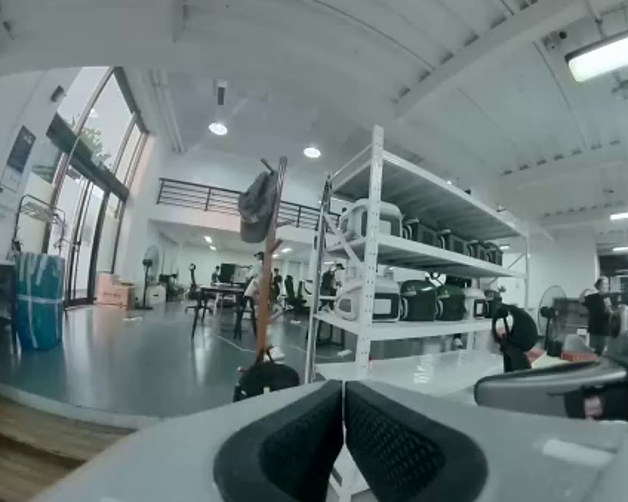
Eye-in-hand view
Does the spot at column 237, row 373 lie farther from the camera than the spot at column 376, row 144? Answer yes or no.

yes

Give me the direct distance from the spot at column 194, row 129 to the spot at column 376, row 144.

I get 6.54 m.

Report the depth value at the spot at column 418, row 193.

Estimated at 1.35 m.

How far away from the viewer does the spot at column 194, row 129 sit?

Depth: 5.64 m.

Does the gap between the lens and the spot at column 471, row 245 exceed 0.59 m? Answer yes or no.

yes

Distance of the spot at column 418, row 193 relative to the spot at column 237, row 373?

2.16 m

Which has more distance from the camera: the spot at column 307, row 176 or the spot at column 147, row 363?

The spot at column 307, row 176 is further away.

Not the pixel distance, the real one: how far is the spot at column 147, row 363 from the spot at column 307, row 176?

Close to 6.71 m.

